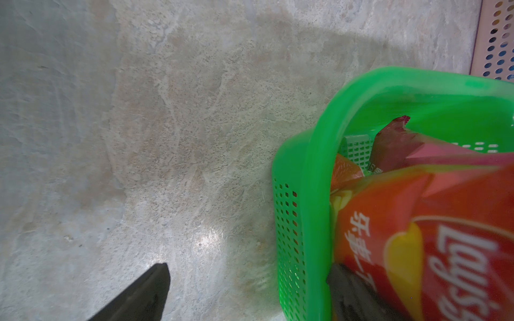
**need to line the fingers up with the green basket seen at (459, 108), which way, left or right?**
right

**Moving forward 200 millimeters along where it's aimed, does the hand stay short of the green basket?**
nope

